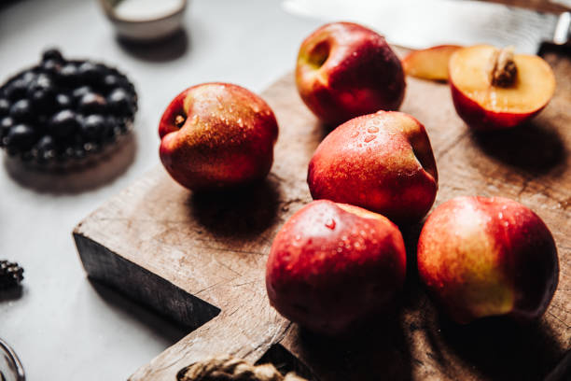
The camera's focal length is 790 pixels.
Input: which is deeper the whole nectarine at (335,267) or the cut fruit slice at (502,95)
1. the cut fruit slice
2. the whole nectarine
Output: 1
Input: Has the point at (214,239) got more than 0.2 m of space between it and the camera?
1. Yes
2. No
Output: 1
